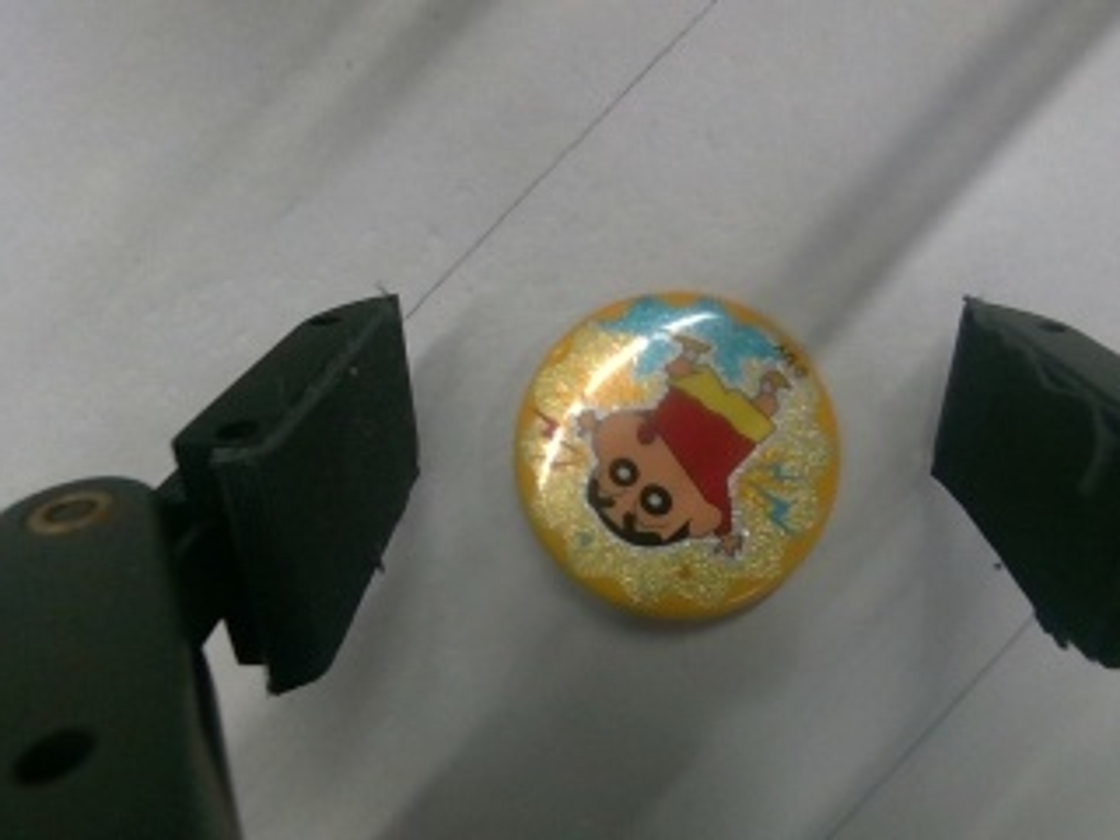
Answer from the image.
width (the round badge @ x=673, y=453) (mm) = 43
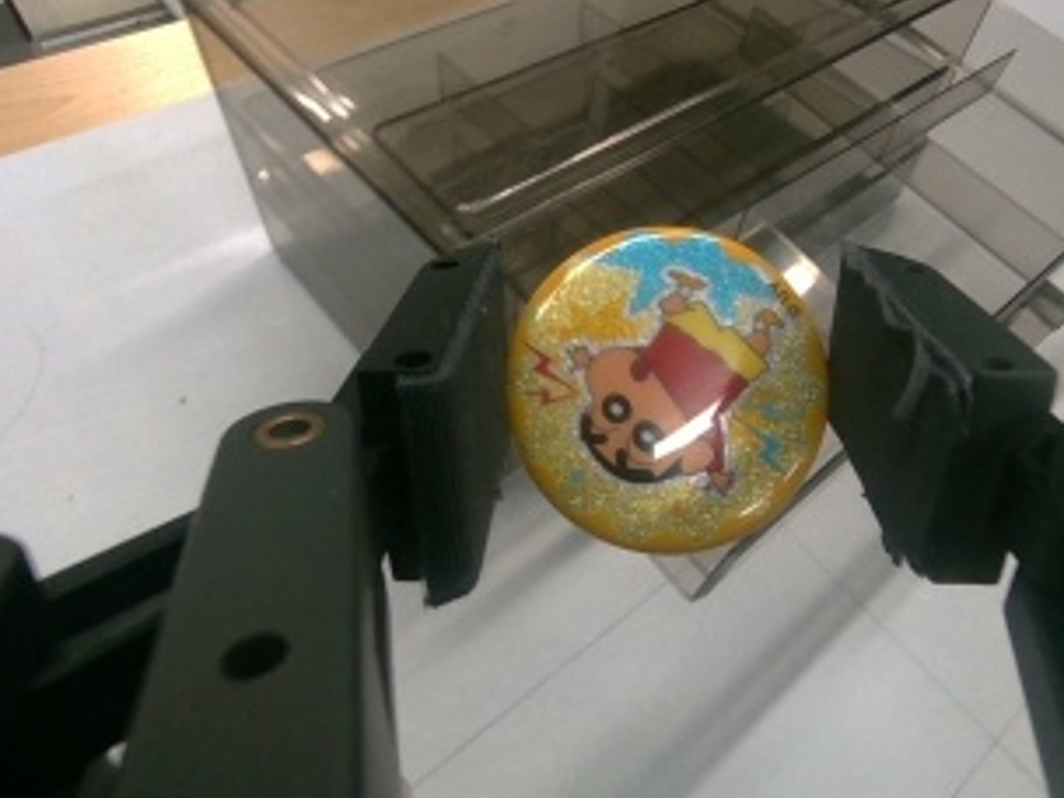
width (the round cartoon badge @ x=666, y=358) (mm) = 40
